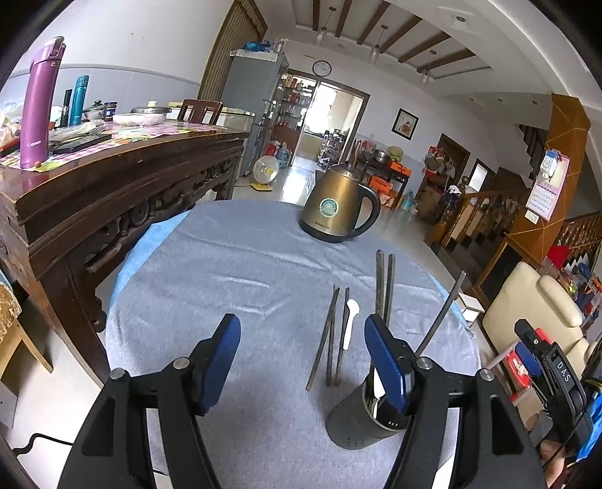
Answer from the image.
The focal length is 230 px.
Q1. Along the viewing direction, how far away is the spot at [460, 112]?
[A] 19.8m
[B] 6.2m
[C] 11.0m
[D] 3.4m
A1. D

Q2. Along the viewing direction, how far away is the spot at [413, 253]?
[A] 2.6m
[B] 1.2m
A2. A

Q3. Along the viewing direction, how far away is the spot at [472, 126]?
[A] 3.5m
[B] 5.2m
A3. A

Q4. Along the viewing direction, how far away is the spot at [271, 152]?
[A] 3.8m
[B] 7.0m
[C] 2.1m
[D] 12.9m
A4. A

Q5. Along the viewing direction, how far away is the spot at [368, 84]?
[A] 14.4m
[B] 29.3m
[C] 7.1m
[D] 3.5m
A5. D

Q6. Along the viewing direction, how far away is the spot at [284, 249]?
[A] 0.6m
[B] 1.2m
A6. A

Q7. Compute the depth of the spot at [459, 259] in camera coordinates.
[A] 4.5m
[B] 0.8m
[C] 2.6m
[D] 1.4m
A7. C

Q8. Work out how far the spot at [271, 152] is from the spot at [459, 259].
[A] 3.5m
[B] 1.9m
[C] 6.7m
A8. A

